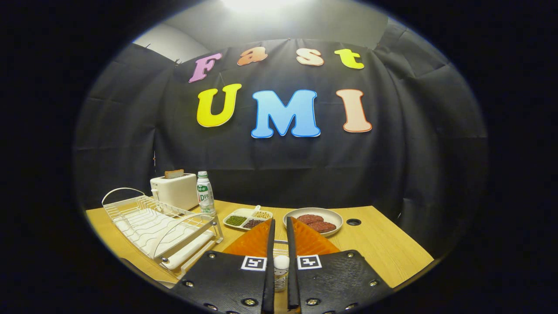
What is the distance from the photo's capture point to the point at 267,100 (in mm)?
686

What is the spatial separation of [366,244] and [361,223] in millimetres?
126

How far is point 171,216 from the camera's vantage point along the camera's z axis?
36.2cm

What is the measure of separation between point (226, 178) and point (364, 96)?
0.942m

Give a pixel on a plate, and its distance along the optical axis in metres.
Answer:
(335, 214), 0.452 metres

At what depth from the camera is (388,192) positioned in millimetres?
617

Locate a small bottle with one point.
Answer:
[281, 265]

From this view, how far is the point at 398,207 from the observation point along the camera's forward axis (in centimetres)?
57.6

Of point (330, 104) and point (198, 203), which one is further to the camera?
point (330, 104)

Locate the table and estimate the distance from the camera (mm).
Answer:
[384, 249], 219 mm

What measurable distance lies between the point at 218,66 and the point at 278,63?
1.432ft

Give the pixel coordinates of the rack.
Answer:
(161, 226)

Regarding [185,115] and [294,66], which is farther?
[185,115]

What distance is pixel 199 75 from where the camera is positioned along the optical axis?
718 mm

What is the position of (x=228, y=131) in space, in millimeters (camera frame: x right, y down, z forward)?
(-291, -193, 705)

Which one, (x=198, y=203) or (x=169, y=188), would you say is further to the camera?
(x=198, y=203)

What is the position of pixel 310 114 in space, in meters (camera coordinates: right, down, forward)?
(0.137, -0.275, 0.673)

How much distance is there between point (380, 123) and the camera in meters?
0.628

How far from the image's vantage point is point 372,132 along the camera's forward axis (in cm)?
63.9

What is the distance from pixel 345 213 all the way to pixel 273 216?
0.936ft

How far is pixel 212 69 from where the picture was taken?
71.0 centimetres
